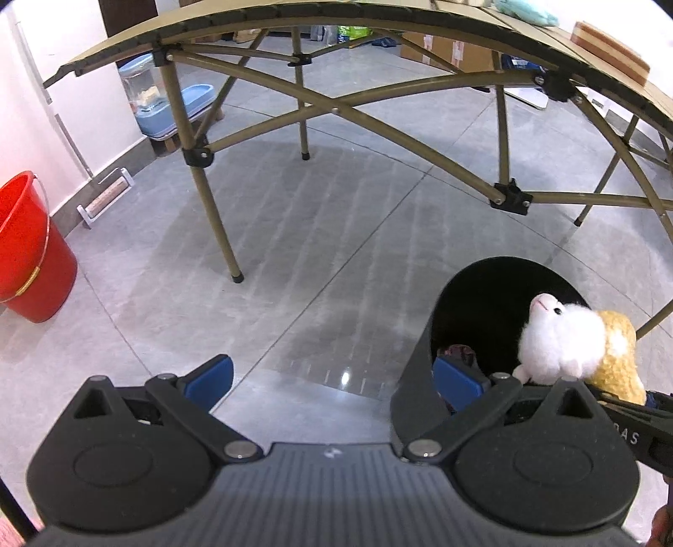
**Question:** the surface at (82, 232) or the surface at (259, 61) nearer to camera
Answer in a sentence.
**Answer:** The surface at (82, 232) is in front.

**Question:** Given 96 inches, is the surface at (574, 110) nearer the camera than that?
**Answer:** yes

**Question:** distance from camera to the surface at (348, 72)? Tell me briefly.
**Answer:** Approximately 50.8 inches.

**Question:** Depth to the surface at (164, 96), please. Answer in a sentence.
**Answer:** The depth is 33.1 inches.

**Question:** How far would I have to move to get from the surface at (259, 61) to the surface at (348, 72) in a straight line? Answer in a sentence.
**Answer:** It comes to 22.7 inches.

